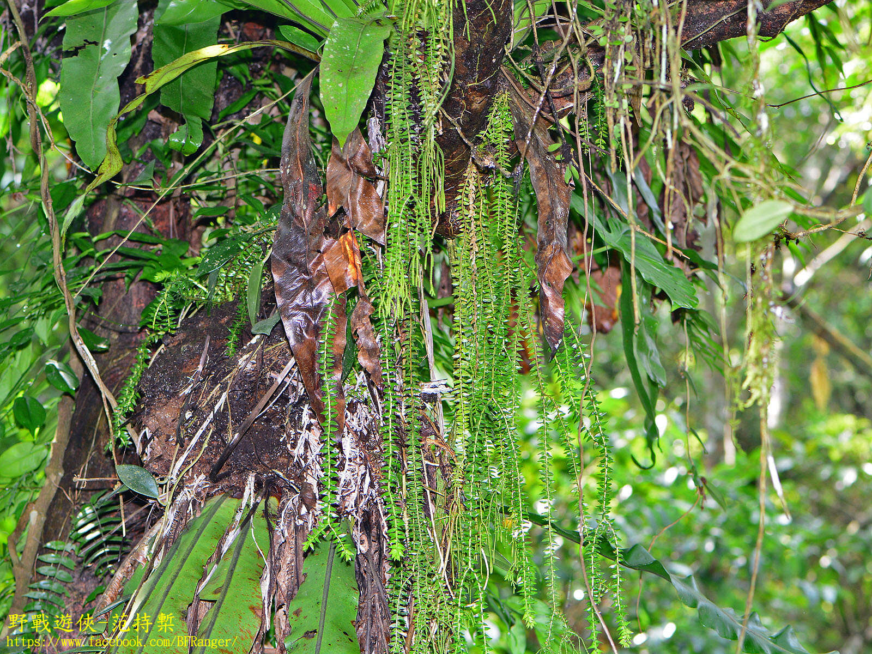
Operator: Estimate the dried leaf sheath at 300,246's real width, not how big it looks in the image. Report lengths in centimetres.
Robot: 5.1
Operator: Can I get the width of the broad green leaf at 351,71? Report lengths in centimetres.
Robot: 5.4
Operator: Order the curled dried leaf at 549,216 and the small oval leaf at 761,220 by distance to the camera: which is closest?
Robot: small oval leaf
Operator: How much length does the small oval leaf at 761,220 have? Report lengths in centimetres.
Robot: 4.9
